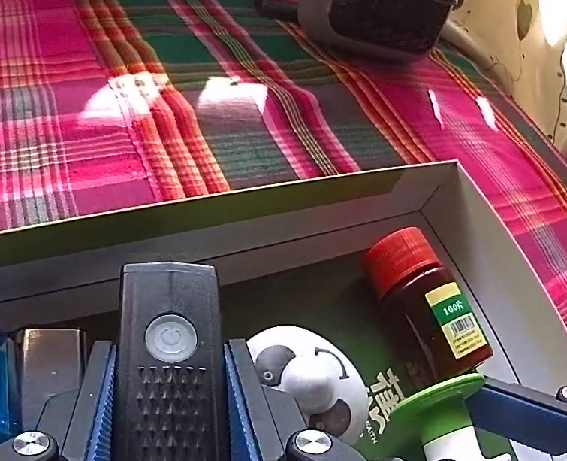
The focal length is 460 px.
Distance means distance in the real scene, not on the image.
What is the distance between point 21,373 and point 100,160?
4.02 inches

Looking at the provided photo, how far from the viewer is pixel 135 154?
192 millimetres

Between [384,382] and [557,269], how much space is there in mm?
168

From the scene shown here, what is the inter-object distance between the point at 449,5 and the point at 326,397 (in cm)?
29.9

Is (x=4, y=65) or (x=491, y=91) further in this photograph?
(x=491, y=91)

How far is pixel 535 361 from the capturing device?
0.179 metres

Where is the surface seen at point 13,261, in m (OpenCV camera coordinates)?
(-0.076, 0.009, 0.115)

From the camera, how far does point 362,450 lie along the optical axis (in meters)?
0.143

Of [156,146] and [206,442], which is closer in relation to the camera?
[206,442]

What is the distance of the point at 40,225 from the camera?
0.113m

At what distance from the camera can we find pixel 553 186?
0.319 m

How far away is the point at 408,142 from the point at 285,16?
14.4 cm

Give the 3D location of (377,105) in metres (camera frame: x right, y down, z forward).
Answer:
(0.063, -0.078, 0.287)

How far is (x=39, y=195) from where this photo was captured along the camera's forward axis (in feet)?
0.529

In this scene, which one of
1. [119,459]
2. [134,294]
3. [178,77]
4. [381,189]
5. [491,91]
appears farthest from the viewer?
[491,91]

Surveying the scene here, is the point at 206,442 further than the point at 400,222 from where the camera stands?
No

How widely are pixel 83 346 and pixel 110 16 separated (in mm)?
231

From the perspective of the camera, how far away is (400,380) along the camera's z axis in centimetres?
16.5

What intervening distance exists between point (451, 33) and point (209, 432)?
458mm

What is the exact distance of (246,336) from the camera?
0.154 meters

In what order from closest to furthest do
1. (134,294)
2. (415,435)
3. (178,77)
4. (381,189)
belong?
(134,294) → (415,435) → (381,189) → (178,77)

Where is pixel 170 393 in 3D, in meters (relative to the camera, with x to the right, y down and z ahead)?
(-0.025, 0.038, 0.102)

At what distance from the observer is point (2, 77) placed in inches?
7.70
